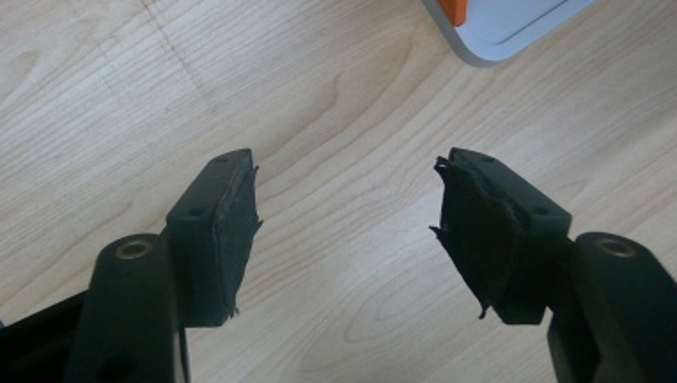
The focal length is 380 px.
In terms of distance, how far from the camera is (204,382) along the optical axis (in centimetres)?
21.2

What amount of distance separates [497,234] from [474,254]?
11mm

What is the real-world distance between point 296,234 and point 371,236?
0.141 feet

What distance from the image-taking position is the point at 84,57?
0.661 ft

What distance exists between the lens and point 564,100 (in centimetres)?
23.9

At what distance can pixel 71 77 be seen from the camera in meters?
0.201

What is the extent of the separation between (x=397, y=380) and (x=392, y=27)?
0.207 m

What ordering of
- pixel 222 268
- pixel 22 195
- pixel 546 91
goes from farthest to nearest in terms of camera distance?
pixel 546 91
pixel 22 195
pixel 222 268

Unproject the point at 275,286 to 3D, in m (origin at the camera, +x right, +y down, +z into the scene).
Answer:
(-0.036, 0.054, 0.216)

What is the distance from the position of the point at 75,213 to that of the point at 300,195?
0.403ft

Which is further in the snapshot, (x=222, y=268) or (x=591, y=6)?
(x=591, y=6)

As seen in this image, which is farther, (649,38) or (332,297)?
(649,38)

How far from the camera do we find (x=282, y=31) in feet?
0.708

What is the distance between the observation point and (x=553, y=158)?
23.9 centimetres

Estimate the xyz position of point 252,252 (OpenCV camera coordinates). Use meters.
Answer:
(-0.048, 0.034, 0.215)

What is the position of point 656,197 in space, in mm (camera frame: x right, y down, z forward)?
(200, 4, 249)

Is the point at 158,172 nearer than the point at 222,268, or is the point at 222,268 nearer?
the point at 222,268

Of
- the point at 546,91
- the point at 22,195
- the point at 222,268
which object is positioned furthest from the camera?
the point at 546,91

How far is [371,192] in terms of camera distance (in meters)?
0.223

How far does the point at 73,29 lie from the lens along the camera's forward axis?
7.90 inches

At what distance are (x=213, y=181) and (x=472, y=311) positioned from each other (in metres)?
0.193

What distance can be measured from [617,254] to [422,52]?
0.180m

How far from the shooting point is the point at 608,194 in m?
0.244
